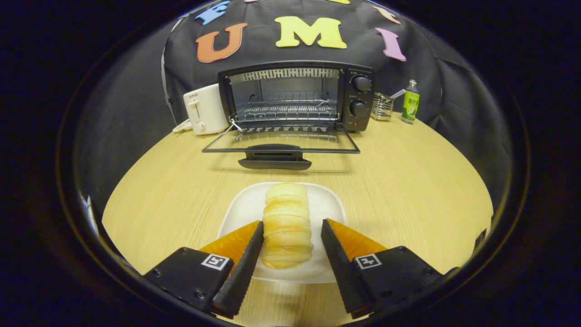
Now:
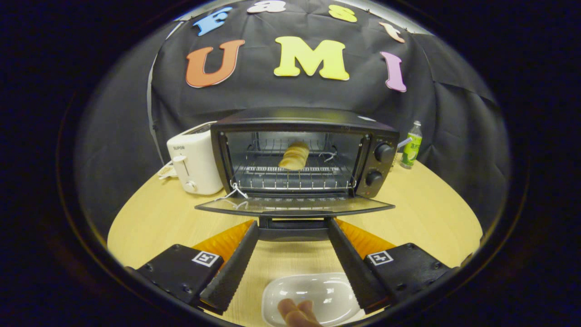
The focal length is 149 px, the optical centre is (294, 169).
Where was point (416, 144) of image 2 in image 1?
[414, 99]
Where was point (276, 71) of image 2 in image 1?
[277, 43]
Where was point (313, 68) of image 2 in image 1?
[311, 39]
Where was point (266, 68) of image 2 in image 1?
[269, 42]
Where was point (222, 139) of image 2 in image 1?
[226, 81]
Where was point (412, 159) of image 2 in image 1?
[412, 113]
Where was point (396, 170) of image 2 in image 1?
[396, 123]
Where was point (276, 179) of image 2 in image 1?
[272, 115]
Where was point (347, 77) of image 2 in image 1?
[344, 46]
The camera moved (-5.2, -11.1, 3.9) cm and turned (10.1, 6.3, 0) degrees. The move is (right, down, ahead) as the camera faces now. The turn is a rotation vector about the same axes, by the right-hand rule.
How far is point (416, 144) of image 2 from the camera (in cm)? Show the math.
Match in image 1: (414, 99)
Lens distortion: too large to triangulate
Depth by eye ~ 38.3 cm
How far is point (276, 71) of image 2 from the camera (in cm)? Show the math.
Match in image 1: (277, 43)
Lens distortion: too large to triangulate
Depth by eye ~ 50.3 cm
